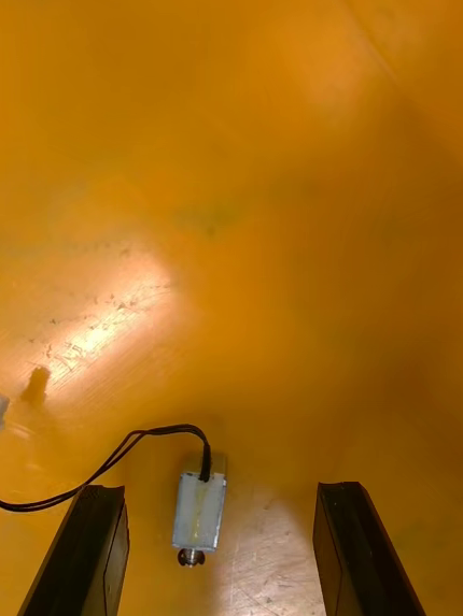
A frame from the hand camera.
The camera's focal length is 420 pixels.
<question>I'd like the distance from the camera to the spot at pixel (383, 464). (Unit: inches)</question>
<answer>4.4 in from the camera.</answer>
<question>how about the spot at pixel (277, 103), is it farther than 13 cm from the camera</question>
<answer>no</answer>
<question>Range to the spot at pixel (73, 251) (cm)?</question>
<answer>10.3 cm or so.</answer>
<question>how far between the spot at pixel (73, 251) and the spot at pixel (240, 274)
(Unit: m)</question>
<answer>About 0.041 m apart.</answer>
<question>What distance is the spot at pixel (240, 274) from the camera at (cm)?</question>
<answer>About 10.4 cm from the camera.</answer>
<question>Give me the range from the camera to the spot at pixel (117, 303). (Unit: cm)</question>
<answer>10.5 cm from the camera.</answer>
